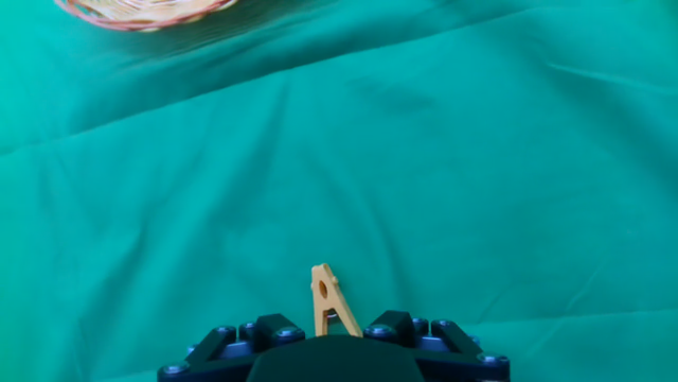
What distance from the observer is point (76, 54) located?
1.179 ft

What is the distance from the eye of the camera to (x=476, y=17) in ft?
0.968

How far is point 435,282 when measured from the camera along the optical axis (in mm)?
292

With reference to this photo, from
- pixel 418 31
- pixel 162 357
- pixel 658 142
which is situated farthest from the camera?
pixel 162 357

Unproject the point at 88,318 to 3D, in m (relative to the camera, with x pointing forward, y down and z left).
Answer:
(0.345, 0.094, 0.182)

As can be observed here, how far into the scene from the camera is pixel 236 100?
32.9 centimetres

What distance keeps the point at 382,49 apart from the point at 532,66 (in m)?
0.091

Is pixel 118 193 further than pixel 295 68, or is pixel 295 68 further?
pixel 118 193

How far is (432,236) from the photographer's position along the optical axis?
29.4 cm

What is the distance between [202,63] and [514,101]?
0.208 meters

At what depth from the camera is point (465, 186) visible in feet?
0.957

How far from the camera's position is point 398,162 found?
0.302 m

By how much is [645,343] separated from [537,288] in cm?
6.2

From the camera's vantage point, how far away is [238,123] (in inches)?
12.91

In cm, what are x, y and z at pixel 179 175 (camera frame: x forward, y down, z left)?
(33.6, -0.8, 11.4)

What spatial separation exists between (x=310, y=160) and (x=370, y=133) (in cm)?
4.3

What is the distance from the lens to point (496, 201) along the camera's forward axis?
28.7 cm

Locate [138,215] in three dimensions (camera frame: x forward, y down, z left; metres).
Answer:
(0.341, 0.021, 0.145)

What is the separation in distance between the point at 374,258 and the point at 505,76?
137 mm

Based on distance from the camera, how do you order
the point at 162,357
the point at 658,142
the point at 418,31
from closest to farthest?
the point at 658,142 < the point at 418,31 < the point at 162,357

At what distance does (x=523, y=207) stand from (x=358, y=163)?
0.103 metres

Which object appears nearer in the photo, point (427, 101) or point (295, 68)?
point (427, 101)
